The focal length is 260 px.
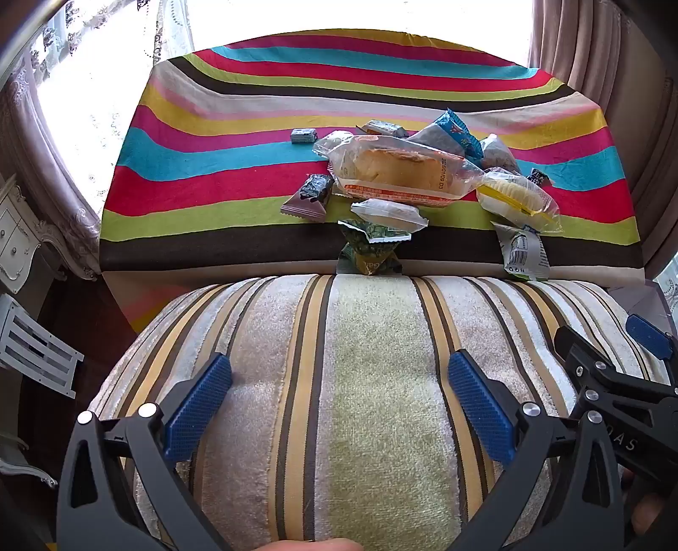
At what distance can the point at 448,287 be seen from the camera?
0.524 feet

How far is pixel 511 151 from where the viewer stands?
34.0cm

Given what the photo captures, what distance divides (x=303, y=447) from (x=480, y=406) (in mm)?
66

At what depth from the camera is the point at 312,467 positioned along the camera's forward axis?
7.4 cm

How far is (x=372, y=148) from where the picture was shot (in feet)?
0.618

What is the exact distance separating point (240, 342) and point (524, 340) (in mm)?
155

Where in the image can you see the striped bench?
(254, 106)

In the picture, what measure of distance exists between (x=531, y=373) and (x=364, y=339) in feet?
0.297

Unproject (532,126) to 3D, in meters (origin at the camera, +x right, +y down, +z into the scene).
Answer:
(0.371, -0.298, 0.332)

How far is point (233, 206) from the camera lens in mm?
256

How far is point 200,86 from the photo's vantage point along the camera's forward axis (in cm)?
34.5

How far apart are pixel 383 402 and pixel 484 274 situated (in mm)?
162

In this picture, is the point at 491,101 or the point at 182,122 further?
the point at 491,101

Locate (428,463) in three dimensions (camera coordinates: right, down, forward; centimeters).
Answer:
(3.1, 6.4, 7.2)

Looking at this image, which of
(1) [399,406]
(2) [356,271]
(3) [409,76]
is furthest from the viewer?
(3) [409,76]

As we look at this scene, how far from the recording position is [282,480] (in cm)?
7.0

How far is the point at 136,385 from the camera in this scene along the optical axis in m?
0.099
